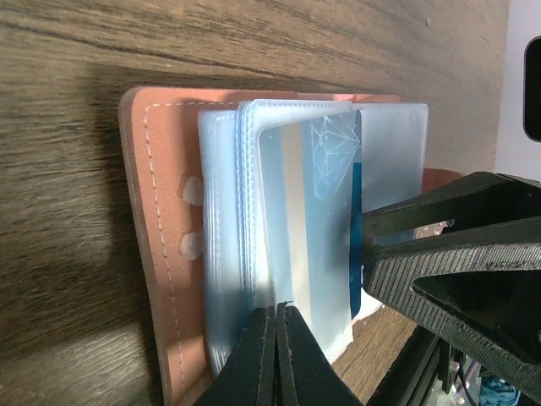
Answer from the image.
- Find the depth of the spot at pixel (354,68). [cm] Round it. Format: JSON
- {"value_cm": 14}
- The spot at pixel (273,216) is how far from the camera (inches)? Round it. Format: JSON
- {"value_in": 3}
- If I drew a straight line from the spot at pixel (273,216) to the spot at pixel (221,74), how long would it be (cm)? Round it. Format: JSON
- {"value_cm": 4}
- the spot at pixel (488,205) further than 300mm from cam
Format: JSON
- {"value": false}
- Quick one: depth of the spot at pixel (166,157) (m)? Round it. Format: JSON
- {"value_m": 0.07}
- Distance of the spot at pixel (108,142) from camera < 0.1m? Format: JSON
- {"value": true}
